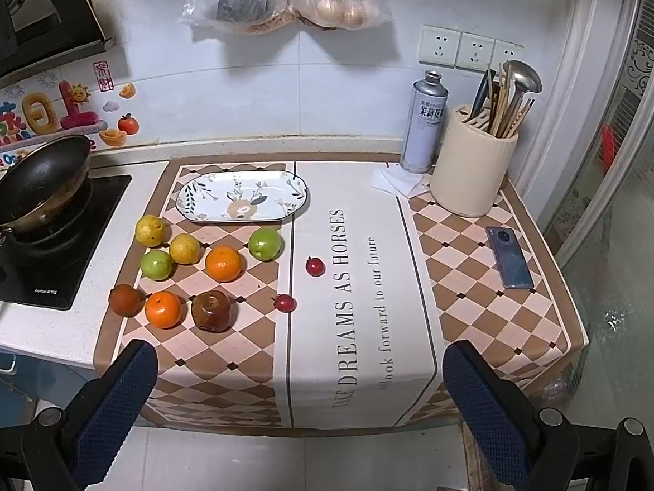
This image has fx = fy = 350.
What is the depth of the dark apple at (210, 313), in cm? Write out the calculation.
Actual size ≈ 6.4 cm
Edge pixels: (210, 290), (210, 332)
Apparent size = 332 − 290 = 42 px
Depth = focal length × actual size / apparent size = 350 × 6.4 / 42 = 53.3 cm
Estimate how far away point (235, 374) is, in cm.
48.3
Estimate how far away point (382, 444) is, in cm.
105.3
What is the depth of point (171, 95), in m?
0.727
